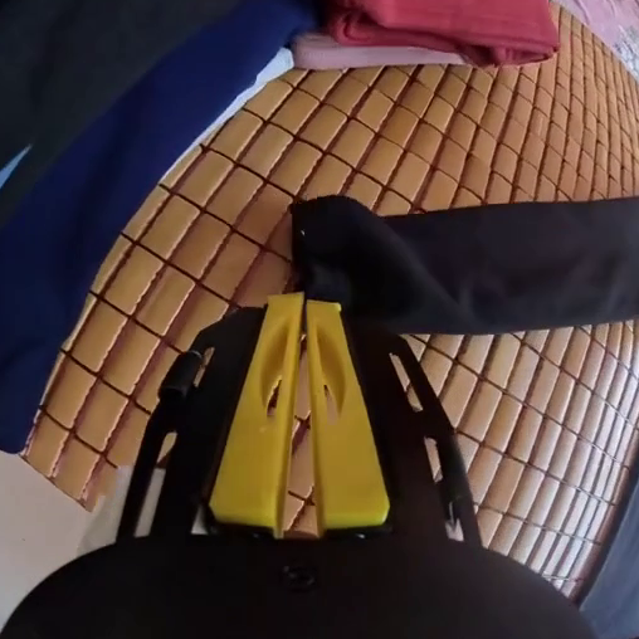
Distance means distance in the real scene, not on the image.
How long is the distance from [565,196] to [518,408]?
0.206 m

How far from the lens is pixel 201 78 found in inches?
5.24

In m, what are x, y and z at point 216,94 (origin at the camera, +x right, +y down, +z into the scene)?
(-0.049, -0.106, 0.144)

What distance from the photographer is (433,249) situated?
0.228 meters

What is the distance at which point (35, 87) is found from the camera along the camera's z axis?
67 mm

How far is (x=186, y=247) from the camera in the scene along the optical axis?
0.208m

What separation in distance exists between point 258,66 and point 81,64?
0.099 meters

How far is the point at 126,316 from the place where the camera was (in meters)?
0.197

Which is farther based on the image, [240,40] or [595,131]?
[595,131]

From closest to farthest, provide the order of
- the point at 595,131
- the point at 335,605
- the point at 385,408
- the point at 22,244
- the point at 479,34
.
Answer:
the point at 335,605 → the point at 385,408 → the point at 22,244 → the point at 479,34 → the point at 595,131

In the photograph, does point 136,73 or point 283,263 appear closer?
point 136,73

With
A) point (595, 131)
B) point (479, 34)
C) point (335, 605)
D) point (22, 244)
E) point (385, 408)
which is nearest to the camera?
point (335, 605)

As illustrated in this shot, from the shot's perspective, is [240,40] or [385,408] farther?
[240,40]

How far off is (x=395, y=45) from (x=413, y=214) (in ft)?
0.443

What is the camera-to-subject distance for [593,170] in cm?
30.0

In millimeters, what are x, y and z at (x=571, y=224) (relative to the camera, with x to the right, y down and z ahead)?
(214, -77, 249)

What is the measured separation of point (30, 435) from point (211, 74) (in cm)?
23.7

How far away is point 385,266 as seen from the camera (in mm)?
208

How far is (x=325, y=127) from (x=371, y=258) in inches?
4.28

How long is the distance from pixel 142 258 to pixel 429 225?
190 millimetres

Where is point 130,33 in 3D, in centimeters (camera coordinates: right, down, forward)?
(-5.6, -8.4, 7.4)

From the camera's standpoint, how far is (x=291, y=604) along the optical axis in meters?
0.044

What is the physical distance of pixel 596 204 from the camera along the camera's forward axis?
0.262 meters
